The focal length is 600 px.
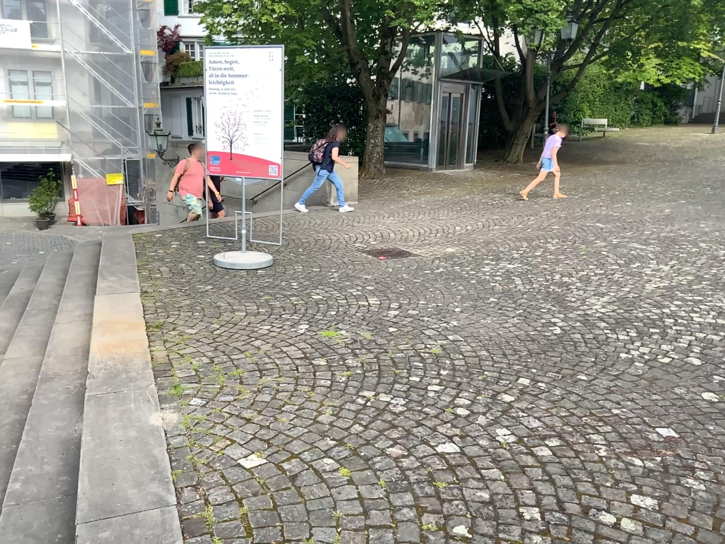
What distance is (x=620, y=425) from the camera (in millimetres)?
3148

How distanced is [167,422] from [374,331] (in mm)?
1899

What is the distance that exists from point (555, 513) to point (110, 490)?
1768 mm

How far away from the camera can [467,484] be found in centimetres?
256

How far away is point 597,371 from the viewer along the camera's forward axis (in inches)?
152

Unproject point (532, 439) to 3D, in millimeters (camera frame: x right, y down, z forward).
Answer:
(869, 824, 2982)

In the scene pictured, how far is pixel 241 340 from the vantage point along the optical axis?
425 centimetres

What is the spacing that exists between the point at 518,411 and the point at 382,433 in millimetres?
817

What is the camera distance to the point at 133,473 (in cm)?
255

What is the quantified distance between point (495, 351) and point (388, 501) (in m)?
2.01

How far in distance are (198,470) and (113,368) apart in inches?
52.2

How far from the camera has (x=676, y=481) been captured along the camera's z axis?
263 centimetres

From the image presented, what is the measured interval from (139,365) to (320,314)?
1.60 m

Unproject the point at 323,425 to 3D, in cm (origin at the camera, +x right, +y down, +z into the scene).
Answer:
(-17, 77, 306)

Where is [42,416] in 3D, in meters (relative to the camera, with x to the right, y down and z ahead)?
(-1.74, 0.80, 3.35)

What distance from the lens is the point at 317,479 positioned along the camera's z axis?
2586 millimetres

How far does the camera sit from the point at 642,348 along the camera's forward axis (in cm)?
424

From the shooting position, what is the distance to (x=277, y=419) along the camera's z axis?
10.2 ft
